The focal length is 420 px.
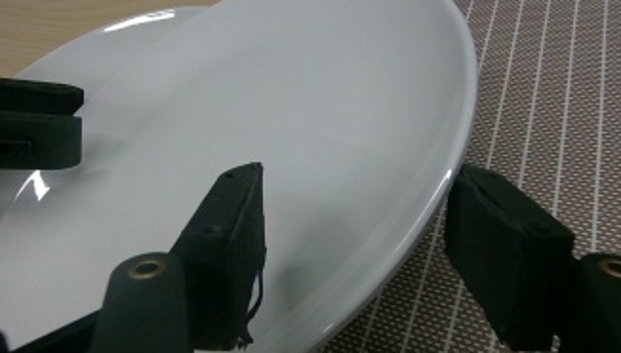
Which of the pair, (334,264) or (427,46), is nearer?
(334,264)

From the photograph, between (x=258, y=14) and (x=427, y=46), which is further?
(x=258, y=14)

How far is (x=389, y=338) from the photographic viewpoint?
0.458 ft

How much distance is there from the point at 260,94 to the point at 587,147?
5.53 inches

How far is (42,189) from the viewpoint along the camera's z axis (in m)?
0.204

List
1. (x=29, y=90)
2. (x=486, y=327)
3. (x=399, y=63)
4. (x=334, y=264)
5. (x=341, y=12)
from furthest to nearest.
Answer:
(x=29, y=90) → (x=341, y=12) → (x=399, y=63) → (x=486, y=327) → (x=334, y=264)

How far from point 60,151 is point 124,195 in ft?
0.107

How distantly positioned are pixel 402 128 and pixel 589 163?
8.1cm

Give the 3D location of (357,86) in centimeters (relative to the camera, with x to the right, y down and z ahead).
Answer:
(1.9, -3.6, 16.6)

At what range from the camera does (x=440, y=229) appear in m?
0.155

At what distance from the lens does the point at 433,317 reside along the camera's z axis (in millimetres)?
139

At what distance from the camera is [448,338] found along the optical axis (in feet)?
0.442

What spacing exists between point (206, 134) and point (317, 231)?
0.304ft

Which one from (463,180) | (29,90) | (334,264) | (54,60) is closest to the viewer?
(463,180)

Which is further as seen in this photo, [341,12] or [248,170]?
[341,12]

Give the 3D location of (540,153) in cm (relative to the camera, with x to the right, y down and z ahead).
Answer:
(9.2, -0.9, 16.4)

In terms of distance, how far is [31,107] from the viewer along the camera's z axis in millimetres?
212

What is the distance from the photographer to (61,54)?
0.252m

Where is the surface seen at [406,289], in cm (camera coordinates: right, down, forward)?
(3.4, 4.0, 14.7)

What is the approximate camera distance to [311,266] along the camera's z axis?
118mm

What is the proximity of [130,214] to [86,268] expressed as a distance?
0.027m

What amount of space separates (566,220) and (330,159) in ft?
0.287

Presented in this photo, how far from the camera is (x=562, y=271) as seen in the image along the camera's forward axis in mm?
68
